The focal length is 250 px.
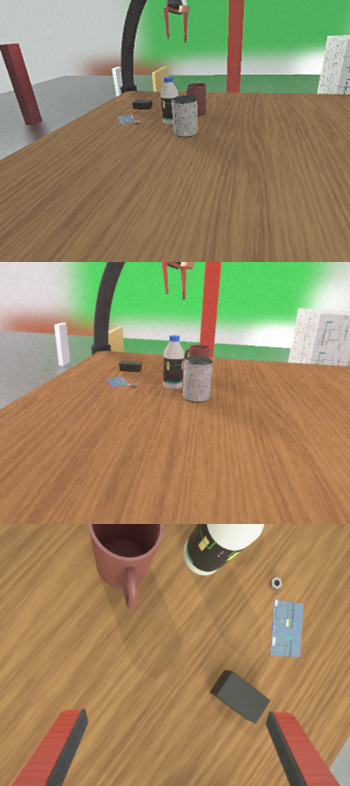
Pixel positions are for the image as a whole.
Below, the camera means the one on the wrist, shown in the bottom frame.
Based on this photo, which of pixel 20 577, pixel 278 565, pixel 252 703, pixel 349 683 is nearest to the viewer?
pixel 20 577

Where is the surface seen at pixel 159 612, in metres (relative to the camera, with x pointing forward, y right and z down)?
(0.347, -0.021, -0.059)

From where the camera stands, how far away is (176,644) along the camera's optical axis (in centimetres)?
35.3

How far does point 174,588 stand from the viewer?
352 millimetres

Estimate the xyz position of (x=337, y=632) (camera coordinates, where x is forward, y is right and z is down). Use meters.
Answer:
(0.419, 0.270, -0.038)

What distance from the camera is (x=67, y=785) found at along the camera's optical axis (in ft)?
1.052

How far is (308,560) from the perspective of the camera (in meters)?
0.404

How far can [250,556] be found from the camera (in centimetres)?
38.0

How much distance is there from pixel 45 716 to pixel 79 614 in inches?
5.27

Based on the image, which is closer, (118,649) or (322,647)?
(118,649)

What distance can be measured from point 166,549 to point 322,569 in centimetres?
26.0

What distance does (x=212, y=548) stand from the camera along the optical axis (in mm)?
283

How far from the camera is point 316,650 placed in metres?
0.410

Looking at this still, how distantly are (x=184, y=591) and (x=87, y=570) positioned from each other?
0.428ft

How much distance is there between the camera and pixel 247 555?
379 millimetres

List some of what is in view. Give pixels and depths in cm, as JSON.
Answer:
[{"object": "card", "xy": [286, 628], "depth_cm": 39.5}, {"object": "nut", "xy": [277, 583], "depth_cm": 38.7}, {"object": "bottle", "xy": [217, 545], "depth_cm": 27.2}, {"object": "box", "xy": [240, 696], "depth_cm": 34.6}, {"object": "mug", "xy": [125, 546], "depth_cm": 33.1}]

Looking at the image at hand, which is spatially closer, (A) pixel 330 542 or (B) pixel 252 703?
(B) pixel 252 703

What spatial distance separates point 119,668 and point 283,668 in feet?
0.829
